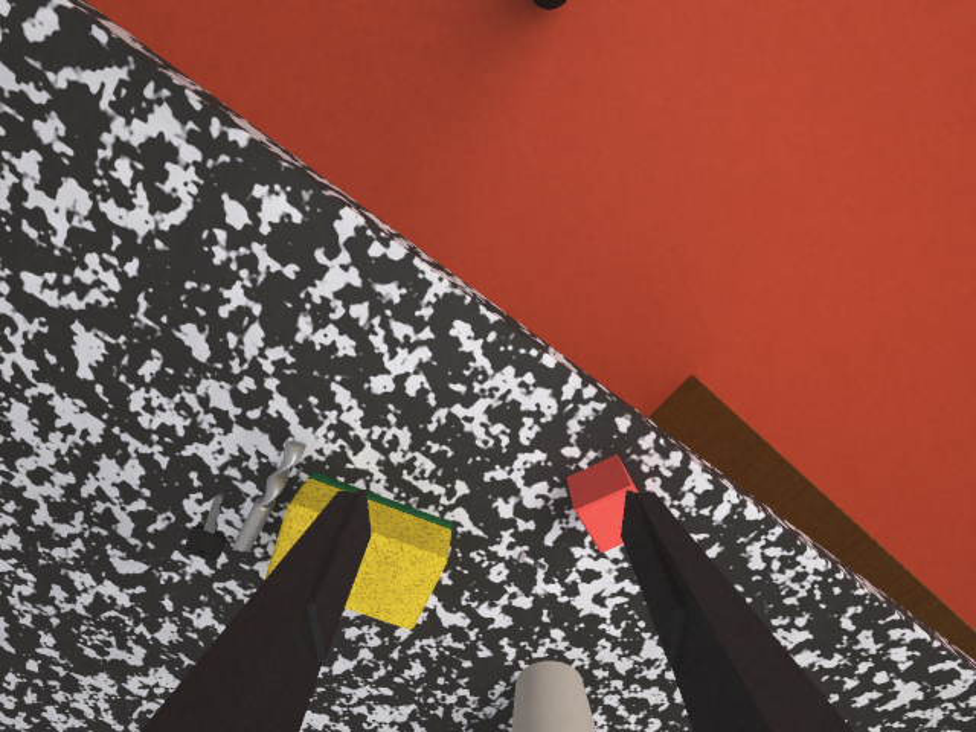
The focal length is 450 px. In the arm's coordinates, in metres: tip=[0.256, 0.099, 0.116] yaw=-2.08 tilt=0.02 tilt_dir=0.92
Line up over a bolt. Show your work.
Bolt: at (529, 560)
Going straight down, the gripper lands at: (499, 348)
Error right in the image: about 0.021 m
Error up in the image: about -0.144 m
Image right, in the arm's axes = (cos(yaw), sin(yaw)) = (cos(-2.08), sin(-2.08)) = (-0.487, -0.873)
Image up, in the arm's axes = (-sin(yaw), cos(yaw)) = (0.873, -0.487)
Move = error right * image right + error up * image up = 0.021 * (-0.487, -0.873) + (-0.144) * (0.873, -0.487) = (-0.136, 0.052) m
New position = tip + move = (0.256, 0.099) + (-0.136, 0.052) = (0.120, 0.151) m
Length of the move = sqrt((-0.136)^2 + 0.052^2) = 0.146 m
Lined up to begin with (within 0.02 m)? 0.146 >= 0.02, so no
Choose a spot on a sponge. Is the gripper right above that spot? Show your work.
Sponge: at (389, 557)
Going straight down, the gripper lands at: (499, 348)
Error right in the image: about -0.063 m
Error up in the image: about -0.115 m
Image right, in the arm's axes = (cos(yaw), sin(yaw)) = (cos(-2.08), sin(-2.08)) = (-0.487, -0.873)
Image up, in the arm's axes = (-sin(yaw), cos(yaw)) = (0.873, -0.487)
Move = error right * image right + error up * image up = -0.063 * (-0.487, -0.873) + (-0.115) * (0.873, -0.487) = (-0.070, 0.111) m
New position = tip + move = (0.256, 0.099) + (-0.070, 0.111) = (0.186, 0.210) m
Length of the move = sqrt((-0.070)^2 + 0.111^2) = 0.131 m
Lined up (within 0.02 m)? 0.131 >= 0.02, so no
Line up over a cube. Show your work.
Cube: at (601, 500)
Going straight down, the gripper lands at: (499, 348)
Error right in the image: about 0.056 m
Error up in the image: about -0.075 m
Image right, in the arm's axes = (cos(yaw), sin(yaw)) = (cos(-2.08), sin(-2.08)) = (-0.487, -0.873)
Image up, in the arm's axes = (-sin(yaw), cos(yaw)) = (0.873, -0.487)
Move = error right * image right + error up * image up = 0.056 * (-0.487, -0.873) + (-0.075) * (0.873, -0.487) = (-0.093, -0.012) m
New position = tip + move = (0.256, 0.099) + (-0.093, -0.012) = (0.163, 0.087) m
Length of the move = sqrt((-0.093)^2 + (-0.012)^2) = 0.094 m
Lined up to begin with (within 0.02 m)? 0.094 >= 0.02, so no
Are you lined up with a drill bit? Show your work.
Drill bit: at (267, 502)
Going straight down, the gripper lands at: (499, 348)
Error right in the image: about -0.142 m
Error up in the image: about -0.096 m
Image right, in the arm's axes = (cos(yaw), sin(yaw)) = (cos(-2.08), sin(-2.08)) = (-0.487, -0.873)
Image up, in the arm's axes = (-sin(yaw), cos(yaw)) = (0.873, -0.487)
Move = error right * image right + error up * image up = -0.142 * (-0.487, -0.873) + (-0.096) * (0.873, -0.487) = (-0.015, 0.171) m
New position = tip + move = (0.256, 0.099) + (-0.015, 0.171) = (0.241, 0.270) m
Length of the move = sqrt((-0.015)^2 + 0.171^2) = 0.172 m
Lined up (within 0.02 m)? 0.172 >= 0.02, so no
